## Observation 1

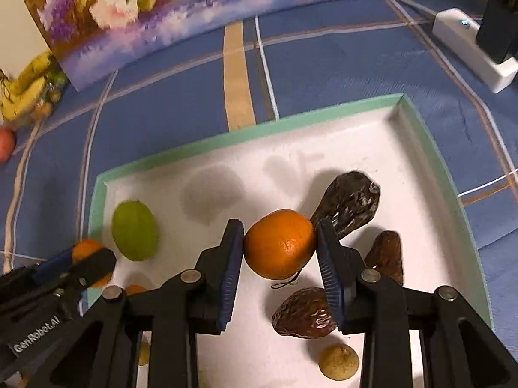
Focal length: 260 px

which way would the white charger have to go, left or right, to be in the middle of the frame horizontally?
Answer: Left.
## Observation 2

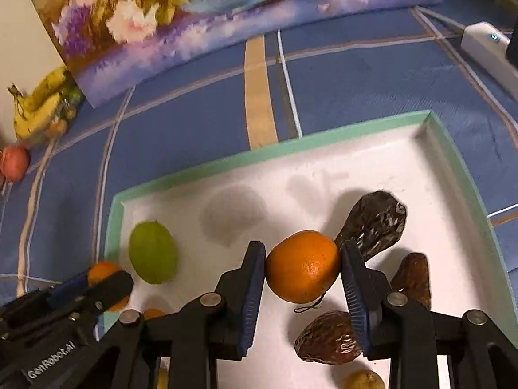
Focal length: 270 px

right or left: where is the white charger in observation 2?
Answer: Right.
